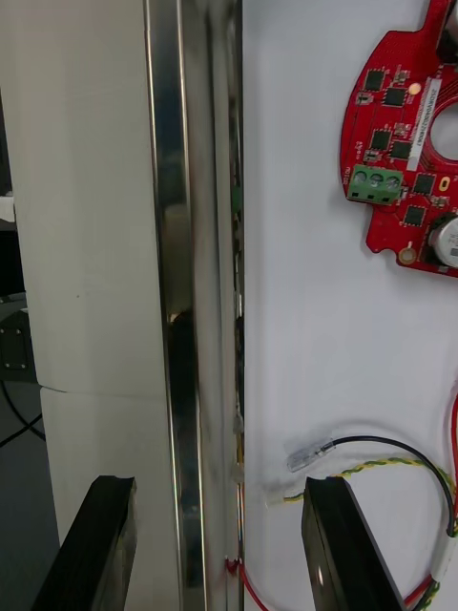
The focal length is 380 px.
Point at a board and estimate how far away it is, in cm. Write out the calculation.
Position in the image: (405, 162)
Opposite edges: (398, 31), (398, 263)
Size in pixels = 263 - 31 = 232 px
Actual size ~ 7.4 cm
Distance from the camera = focal length * actual size / size in pixels = 380 * 7.4 / 232 = 12.1 cm
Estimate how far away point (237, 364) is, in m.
0.150
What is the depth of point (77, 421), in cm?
17.8
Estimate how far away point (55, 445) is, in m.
0.184
